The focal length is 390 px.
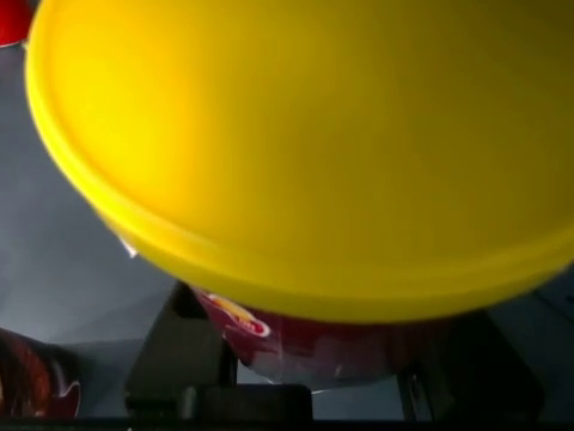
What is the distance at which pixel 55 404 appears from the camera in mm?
175

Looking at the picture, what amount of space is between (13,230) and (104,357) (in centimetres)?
10.8

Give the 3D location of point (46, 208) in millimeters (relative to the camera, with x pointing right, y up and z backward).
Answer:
(-156, 4, -248)

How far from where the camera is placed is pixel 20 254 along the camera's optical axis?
0.232m

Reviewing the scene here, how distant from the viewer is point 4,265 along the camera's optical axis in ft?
0.750

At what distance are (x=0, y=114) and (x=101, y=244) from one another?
0.152 metres

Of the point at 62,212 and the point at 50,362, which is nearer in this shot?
the point at 50,362

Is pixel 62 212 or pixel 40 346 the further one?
pixel 62 212

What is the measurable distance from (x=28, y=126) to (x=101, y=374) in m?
0.196

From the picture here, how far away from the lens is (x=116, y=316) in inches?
8.38

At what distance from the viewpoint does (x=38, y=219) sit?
9.61 inches

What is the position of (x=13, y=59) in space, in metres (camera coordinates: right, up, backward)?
(-0.230, 0.132, -0.321)

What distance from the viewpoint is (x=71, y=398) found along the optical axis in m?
0.188

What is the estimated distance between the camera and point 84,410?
0.191m

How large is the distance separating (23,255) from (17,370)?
0.098 m

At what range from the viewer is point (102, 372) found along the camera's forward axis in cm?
19.8

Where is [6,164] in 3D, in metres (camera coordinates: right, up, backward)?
(-0.196, 0.036, -0.266)

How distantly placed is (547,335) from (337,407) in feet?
0.382

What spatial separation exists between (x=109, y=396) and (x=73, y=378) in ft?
0.070

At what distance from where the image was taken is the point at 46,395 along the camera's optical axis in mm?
169
